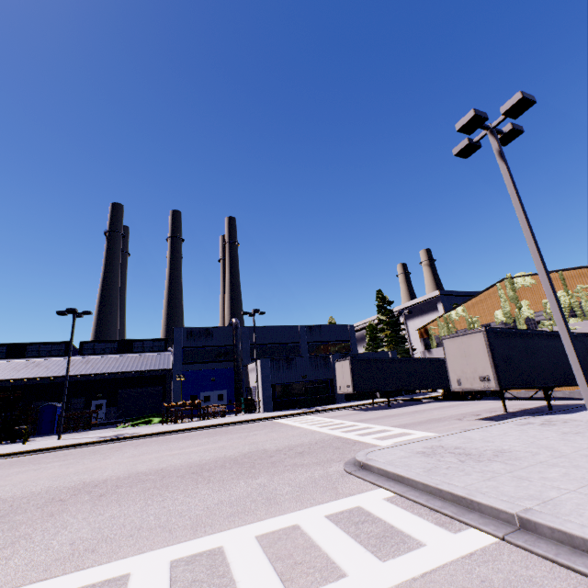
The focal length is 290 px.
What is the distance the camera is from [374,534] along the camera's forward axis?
16.3 ft

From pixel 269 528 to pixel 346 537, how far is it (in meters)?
1.49

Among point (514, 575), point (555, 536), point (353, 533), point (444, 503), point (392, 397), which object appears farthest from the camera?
point (392, 397)

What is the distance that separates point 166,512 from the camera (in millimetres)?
6805

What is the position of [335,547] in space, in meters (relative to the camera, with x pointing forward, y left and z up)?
(4.69, -0.67, -4.04)

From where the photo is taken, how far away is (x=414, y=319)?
58.5 metres

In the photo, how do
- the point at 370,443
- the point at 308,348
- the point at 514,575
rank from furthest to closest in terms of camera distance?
the point at 308,348 → the point at 370,443 → the point at 514,575

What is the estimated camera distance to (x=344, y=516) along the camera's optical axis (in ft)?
18.7

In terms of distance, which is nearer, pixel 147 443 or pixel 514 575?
pixel 514 575

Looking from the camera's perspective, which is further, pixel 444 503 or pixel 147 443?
pixel 147 443

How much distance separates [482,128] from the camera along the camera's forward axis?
382 inches

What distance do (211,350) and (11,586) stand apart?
31.9 meters

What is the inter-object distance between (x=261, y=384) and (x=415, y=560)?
2534 cm

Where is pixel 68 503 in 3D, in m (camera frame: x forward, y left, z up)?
(8.16, 6.26, -5.80)

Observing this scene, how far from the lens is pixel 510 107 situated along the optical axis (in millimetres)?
9000

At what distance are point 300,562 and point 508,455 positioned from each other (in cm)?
633

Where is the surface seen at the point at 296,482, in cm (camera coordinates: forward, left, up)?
(795, -6, -510)

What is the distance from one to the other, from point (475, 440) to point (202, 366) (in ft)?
100

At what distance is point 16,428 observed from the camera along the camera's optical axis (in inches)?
961

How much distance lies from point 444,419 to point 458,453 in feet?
28.1

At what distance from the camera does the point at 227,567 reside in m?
4.44

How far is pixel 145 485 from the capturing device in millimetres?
9078

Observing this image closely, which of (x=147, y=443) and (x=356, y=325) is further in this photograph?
(x=356, y=325)
